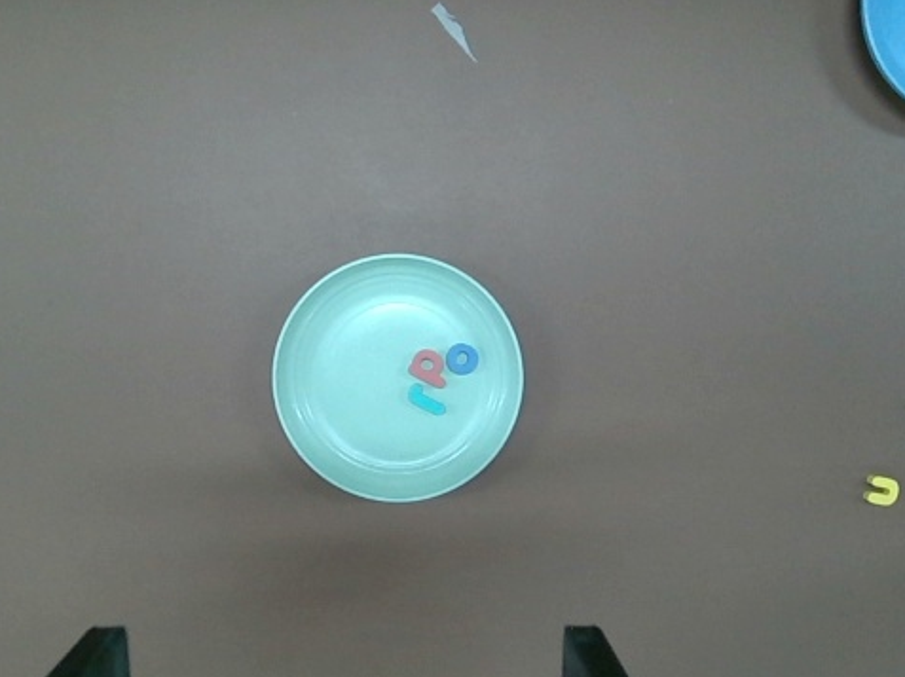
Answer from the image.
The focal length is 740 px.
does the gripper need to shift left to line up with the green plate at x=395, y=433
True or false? False.
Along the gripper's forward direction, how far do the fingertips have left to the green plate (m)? Around 0.439 m.
